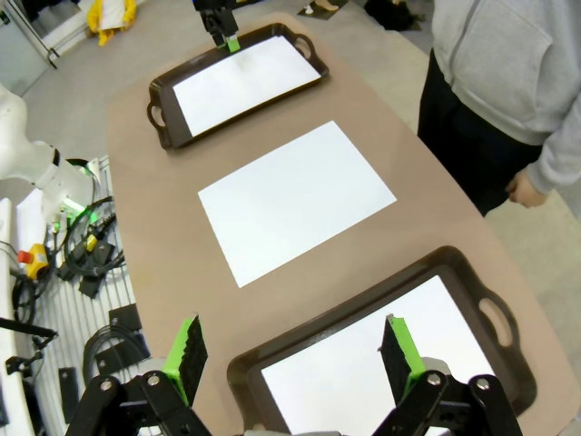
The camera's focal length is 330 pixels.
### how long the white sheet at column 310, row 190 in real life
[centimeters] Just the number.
25.8

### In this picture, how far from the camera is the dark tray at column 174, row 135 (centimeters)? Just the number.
60.2

